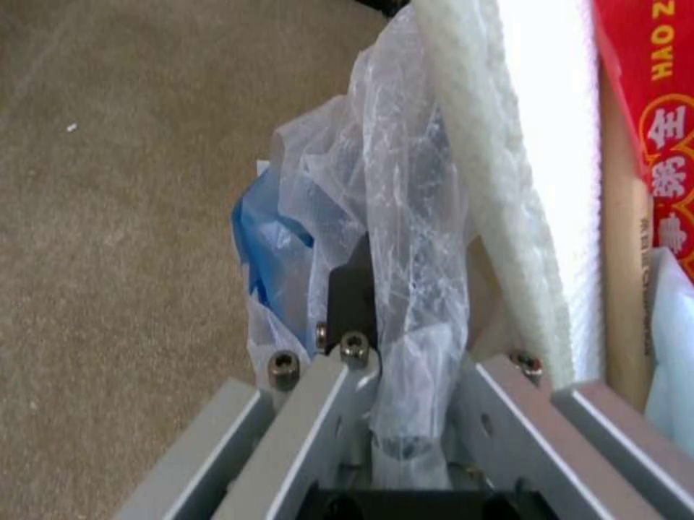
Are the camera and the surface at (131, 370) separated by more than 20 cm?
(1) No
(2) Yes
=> (2) Yes
